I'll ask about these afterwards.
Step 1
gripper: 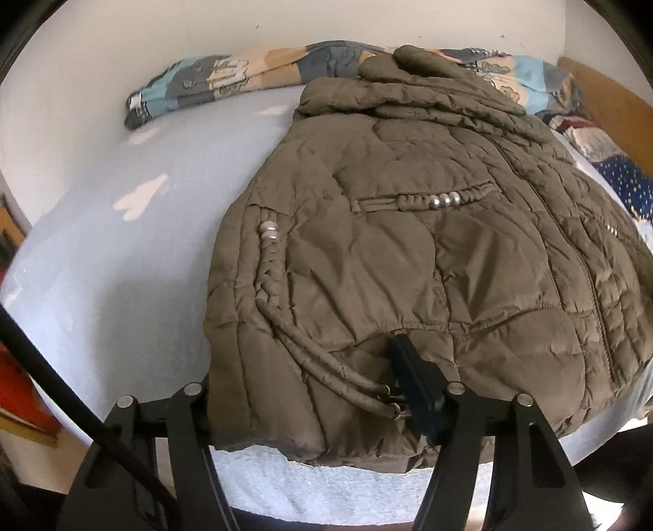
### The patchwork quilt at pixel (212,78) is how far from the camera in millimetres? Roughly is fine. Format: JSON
{"value_mm": 545}

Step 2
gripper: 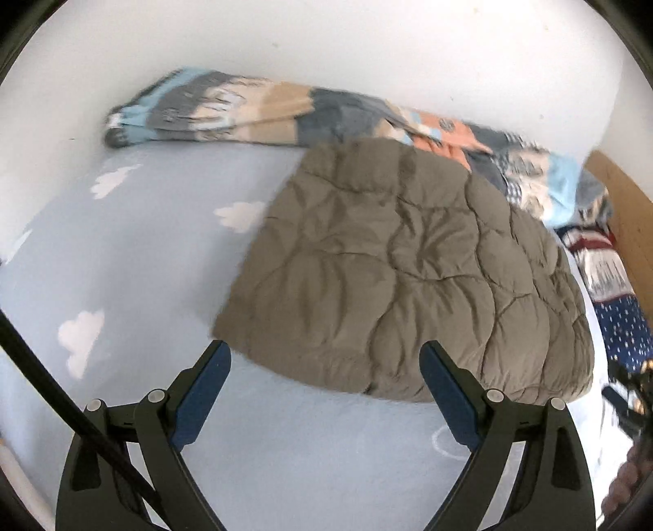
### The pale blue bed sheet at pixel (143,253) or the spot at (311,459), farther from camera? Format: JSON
{"value": "pale blue bed sheet at pixel (143,253)"}

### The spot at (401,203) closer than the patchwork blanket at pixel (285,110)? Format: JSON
{"value": true}

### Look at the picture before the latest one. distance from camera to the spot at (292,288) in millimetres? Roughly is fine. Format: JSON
{"value_mm": 128}

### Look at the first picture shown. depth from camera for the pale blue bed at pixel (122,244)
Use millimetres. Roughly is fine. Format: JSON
{"value_mm": 208}

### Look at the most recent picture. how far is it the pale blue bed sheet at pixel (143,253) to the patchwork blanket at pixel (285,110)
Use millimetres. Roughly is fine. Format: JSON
{"value_mm": 444}

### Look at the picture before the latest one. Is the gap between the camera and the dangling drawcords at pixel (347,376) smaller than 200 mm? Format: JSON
{"value": true}

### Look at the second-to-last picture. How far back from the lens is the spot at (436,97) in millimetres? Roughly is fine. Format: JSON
{"value_mm": 245}

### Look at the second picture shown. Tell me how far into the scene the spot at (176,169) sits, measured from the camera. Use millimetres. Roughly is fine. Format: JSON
{"value_mm": 449}

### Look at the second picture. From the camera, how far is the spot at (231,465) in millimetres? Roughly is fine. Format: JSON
{"value_mm": 162}

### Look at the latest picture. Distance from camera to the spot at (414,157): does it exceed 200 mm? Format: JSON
{"value": true}

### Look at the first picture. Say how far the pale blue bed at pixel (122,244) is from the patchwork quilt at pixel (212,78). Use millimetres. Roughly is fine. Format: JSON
{"value_mm": 677}

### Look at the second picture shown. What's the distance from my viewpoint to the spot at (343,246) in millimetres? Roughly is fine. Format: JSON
{"value_mm": 244}

